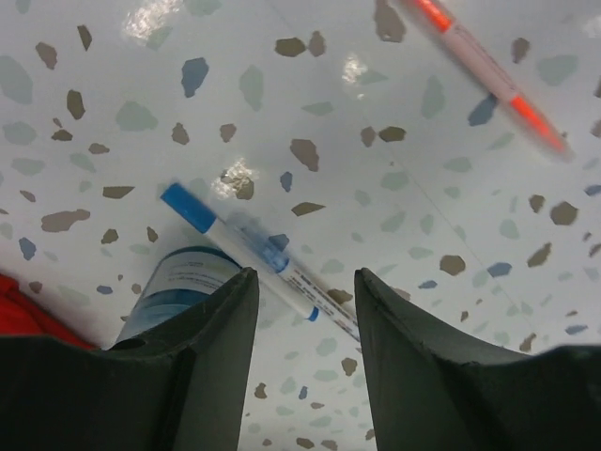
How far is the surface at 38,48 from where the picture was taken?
16.7 centimeters

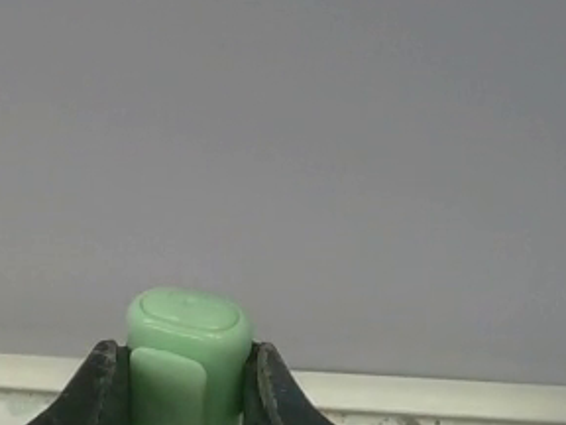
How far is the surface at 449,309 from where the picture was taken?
38.0 centimeters

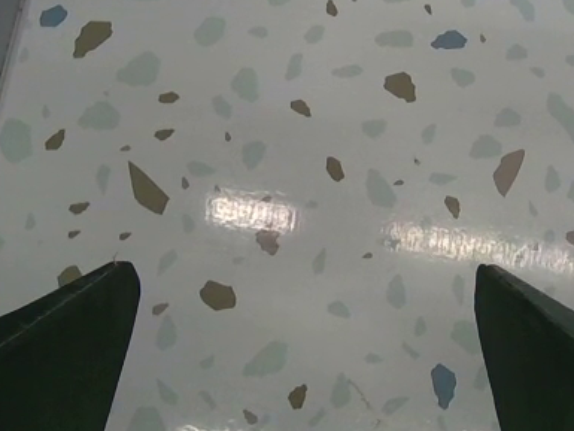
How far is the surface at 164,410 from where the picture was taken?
30.2 centimeters

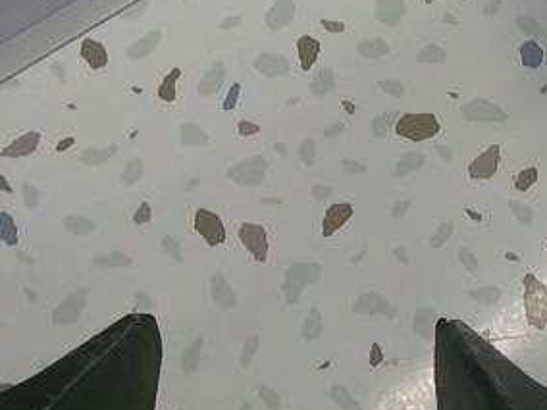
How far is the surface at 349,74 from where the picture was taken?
38.3 centimeters

